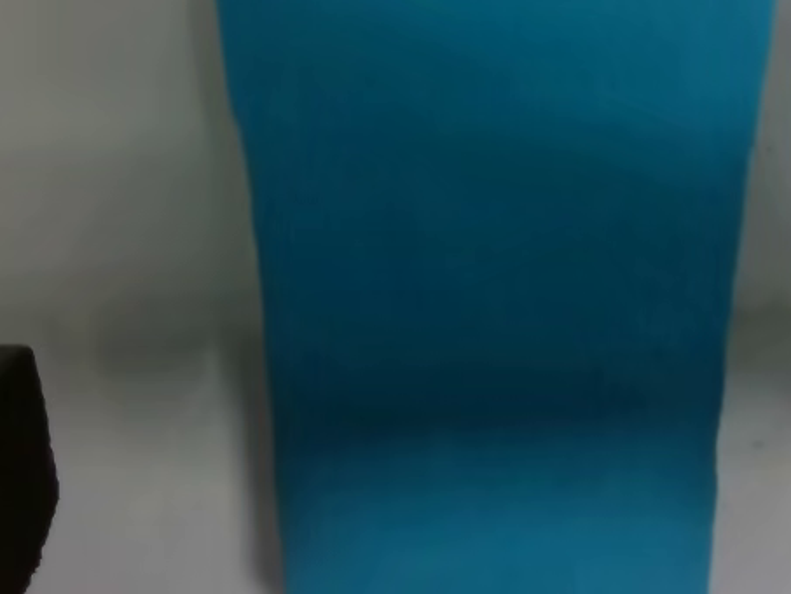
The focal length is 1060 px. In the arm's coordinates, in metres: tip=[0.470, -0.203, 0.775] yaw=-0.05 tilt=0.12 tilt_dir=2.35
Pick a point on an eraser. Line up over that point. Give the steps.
Eraser: at (488, 194)
Going straight down, the gripper lands at: (493, 351)
Gap right in the image ≈ 0.000 m
Gap up in the image ≈ 0.028 m
Image right, in the arm's axes = (cos(yaw), sin(yaw)) = (cos(-0.05), sin(-0.05)) = (0.999, -0.050)
Image up, in the arm's axes = (-sin(yaw), cos(yaw)) = (0.050, 0.999)
Move = gap right × image right + gap up × image up = 0.000 × (0.999, -0.050) + 0.028 × (0.050, 0.999) = (0.001, 0.028) m
Target = tip + move = (0.470, -0.203) + (0.001, 0.028) = (0.471, -0.175) m
Distance to move = √(0.001² + 0.028²) = 0.028 m
Lined up to begin with (within 0.02 m)? 0.028 ≥ 0.02, so no
